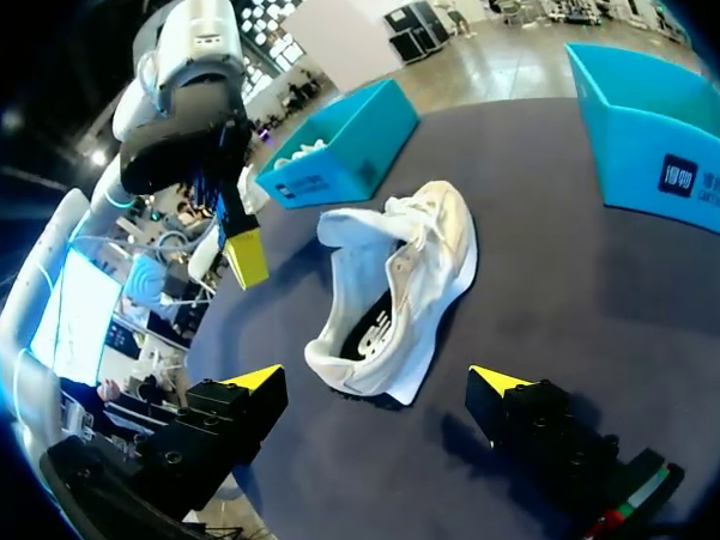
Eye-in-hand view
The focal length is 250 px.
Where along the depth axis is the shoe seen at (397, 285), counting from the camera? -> About 208 mm.
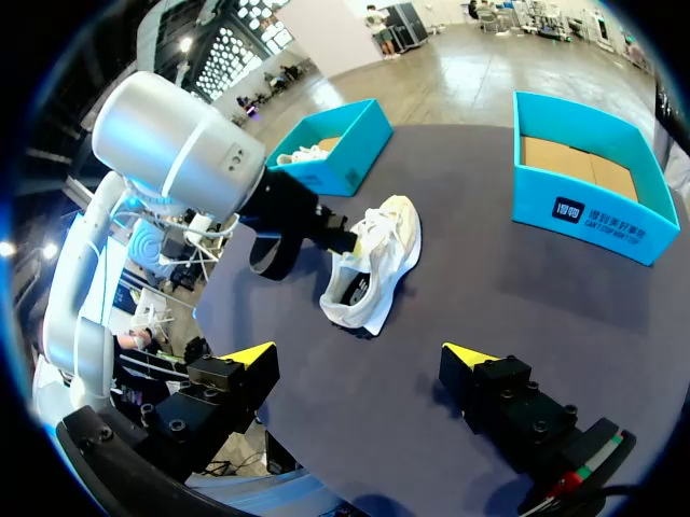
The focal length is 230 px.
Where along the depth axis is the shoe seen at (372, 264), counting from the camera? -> About 350 mm.
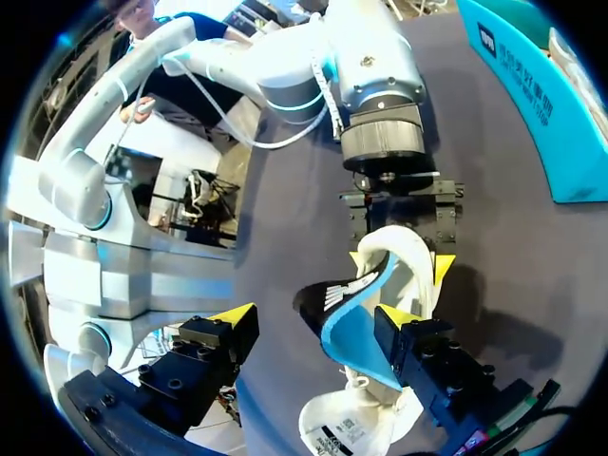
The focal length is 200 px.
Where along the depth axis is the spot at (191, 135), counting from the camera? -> About 2306 mm.
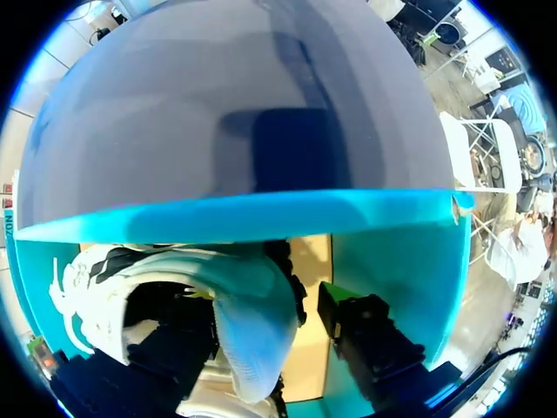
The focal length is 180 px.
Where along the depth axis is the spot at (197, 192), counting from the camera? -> About 169 mm.
